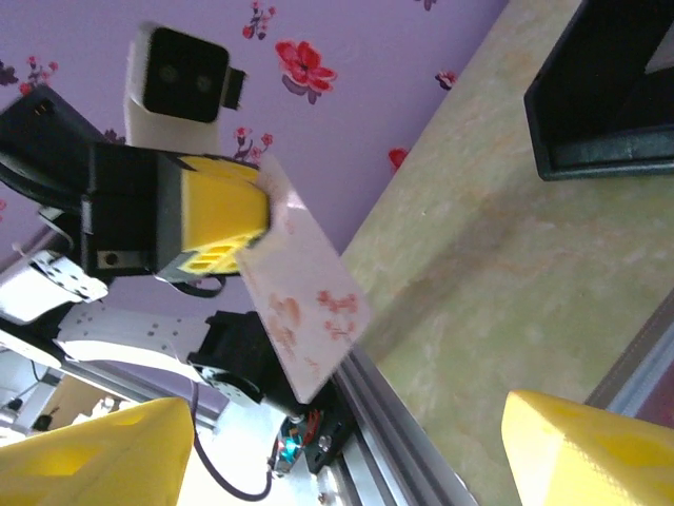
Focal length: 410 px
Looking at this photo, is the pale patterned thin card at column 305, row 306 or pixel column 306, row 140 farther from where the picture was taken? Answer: Pixel column 306, row 140
